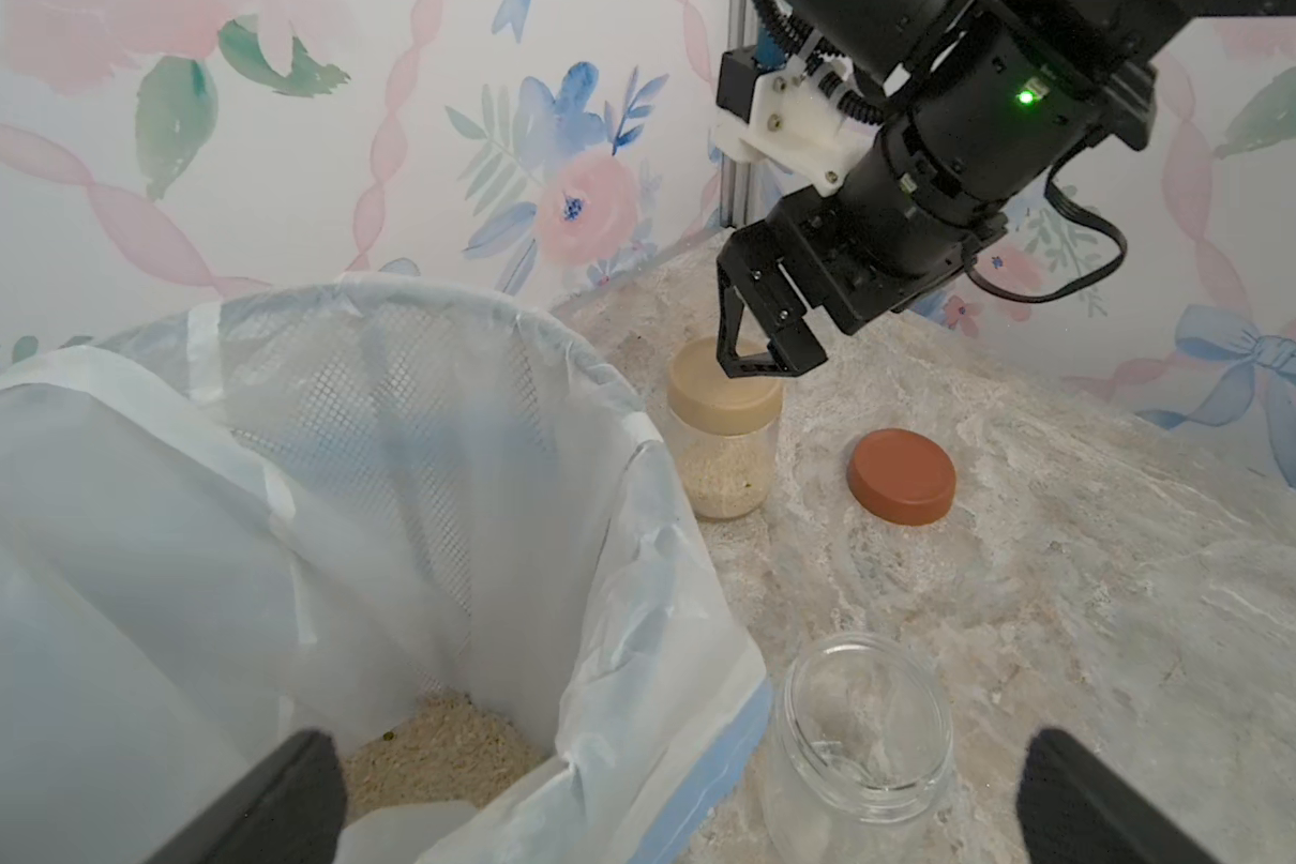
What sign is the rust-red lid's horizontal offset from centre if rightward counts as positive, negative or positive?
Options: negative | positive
positive
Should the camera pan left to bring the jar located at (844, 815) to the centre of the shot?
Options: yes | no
no
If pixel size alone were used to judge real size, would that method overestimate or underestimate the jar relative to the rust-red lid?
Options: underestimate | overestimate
overestimate
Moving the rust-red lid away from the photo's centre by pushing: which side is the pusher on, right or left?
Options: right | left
left
